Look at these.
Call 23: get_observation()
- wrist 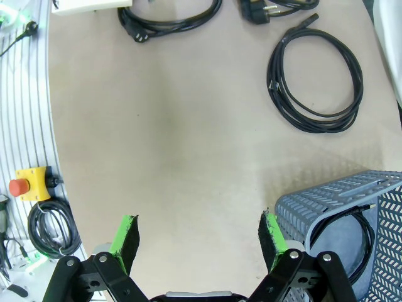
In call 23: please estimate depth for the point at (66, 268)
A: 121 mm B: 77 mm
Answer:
B
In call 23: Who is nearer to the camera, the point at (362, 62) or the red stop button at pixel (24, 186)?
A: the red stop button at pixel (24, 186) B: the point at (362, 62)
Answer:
B
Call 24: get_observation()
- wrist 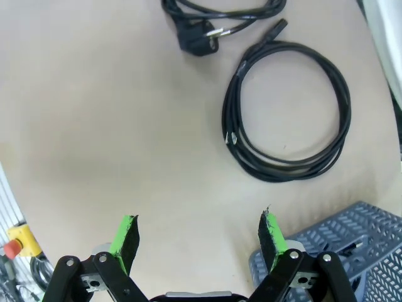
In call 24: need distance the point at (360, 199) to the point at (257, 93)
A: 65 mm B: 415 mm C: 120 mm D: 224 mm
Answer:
D
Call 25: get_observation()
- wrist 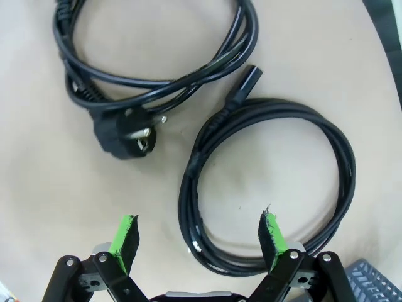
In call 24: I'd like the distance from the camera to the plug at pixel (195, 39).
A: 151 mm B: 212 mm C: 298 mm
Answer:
B
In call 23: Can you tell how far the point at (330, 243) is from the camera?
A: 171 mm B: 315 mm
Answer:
B
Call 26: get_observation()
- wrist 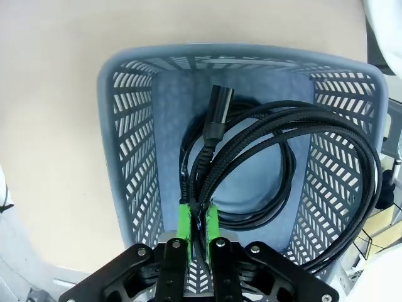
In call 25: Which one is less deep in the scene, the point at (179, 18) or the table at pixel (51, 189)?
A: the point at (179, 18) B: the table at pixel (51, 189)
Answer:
A
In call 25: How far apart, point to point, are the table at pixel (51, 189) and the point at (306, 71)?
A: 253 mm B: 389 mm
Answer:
A
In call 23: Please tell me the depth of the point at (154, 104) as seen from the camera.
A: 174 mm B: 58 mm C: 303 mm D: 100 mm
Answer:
C
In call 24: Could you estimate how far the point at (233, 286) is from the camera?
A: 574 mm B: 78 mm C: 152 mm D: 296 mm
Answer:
D
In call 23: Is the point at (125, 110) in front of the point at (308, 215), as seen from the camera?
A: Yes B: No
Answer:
B
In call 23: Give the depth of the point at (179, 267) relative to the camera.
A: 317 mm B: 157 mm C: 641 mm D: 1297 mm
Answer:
A
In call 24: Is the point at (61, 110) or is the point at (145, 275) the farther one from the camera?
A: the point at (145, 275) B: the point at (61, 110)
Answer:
A
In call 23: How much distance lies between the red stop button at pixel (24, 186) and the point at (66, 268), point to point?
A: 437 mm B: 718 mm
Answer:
A
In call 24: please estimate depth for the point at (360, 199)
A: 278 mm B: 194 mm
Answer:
A
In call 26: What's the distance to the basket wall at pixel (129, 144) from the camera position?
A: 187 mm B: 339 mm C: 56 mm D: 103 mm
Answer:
A
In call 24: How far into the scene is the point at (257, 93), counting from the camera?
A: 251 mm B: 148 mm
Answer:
A
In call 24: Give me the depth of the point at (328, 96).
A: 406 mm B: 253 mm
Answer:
B
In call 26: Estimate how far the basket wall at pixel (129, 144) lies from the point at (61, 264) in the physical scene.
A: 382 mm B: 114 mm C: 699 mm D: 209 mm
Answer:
A
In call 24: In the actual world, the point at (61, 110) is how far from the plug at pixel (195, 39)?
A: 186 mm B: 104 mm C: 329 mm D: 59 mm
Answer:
A
